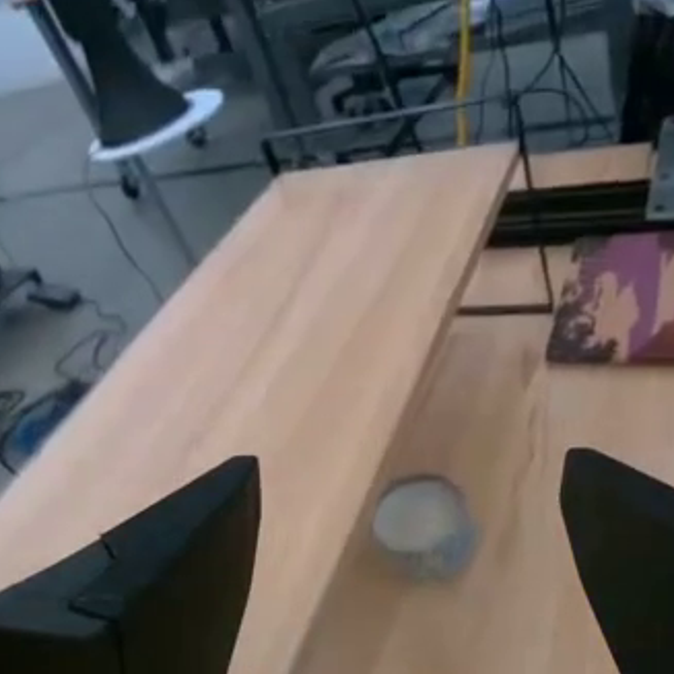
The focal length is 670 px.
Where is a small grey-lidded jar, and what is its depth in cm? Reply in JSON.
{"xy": [421, 526], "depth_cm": 38.0}
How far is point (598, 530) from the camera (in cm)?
9.6
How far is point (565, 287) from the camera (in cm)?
53.8
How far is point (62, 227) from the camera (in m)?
3.327
